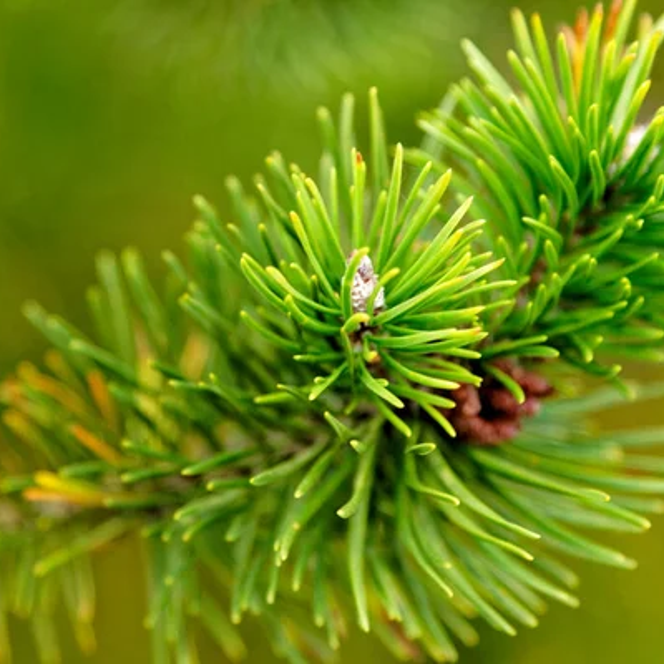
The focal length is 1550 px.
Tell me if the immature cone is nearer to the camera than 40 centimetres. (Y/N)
Y
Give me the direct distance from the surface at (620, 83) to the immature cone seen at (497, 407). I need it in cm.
I get 5.6 centimetres.
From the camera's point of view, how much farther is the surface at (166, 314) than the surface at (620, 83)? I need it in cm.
Something like 4.8 centimetres.
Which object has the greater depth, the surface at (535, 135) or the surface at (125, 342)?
The more distant is the surface at (125, 342).
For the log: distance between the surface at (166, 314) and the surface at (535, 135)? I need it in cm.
Best guess: 8.4 centimetres.
